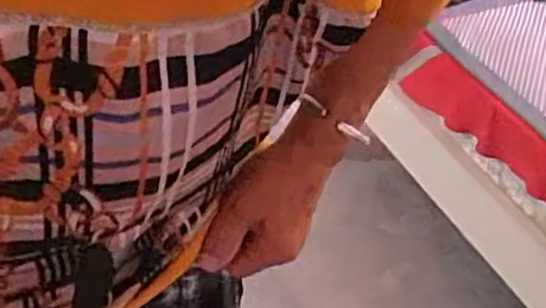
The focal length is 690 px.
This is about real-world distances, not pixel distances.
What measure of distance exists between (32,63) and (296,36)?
103 millimetres

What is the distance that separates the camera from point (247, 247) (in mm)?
484

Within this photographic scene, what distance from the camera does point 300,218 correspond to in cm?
48.2

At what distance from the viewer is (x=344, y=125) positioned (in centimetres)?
46.3

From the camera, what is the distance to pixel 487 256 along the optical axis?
137.0 cm

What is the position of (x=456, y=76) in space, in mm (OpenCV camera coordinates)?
(326, -136, 1196)

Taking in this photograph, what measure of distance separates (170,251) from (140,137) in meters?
0.22

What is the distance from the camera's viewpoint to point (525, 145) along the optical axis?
108.0 centimetres

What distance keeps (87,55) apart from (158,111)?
3.3cm

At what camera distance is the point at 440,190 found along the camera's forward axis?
1.43m

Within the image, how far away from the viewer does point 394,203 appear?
1.45 metres

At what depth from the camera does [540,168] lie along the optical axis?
1.06 meters

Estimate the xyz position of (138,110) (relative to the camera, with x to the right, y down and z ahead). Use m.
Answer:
(-0.046, -0.015, 0.246)

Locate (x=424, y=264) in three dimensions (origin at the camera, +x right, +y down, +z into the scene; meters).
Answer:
(0.319, 0.232, 1.406)

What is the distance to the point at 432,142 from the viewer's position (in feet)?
4.74
